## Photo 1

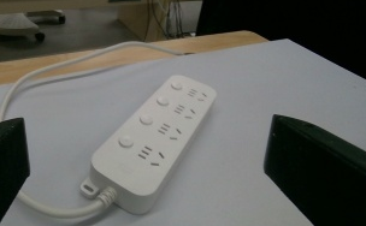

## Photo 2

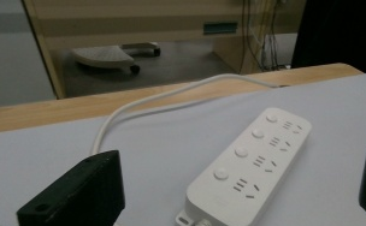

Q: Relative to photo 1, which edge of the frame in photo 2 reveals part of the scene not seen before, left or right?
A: Left
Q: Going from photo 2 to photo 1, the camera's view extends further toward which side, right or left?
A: Right
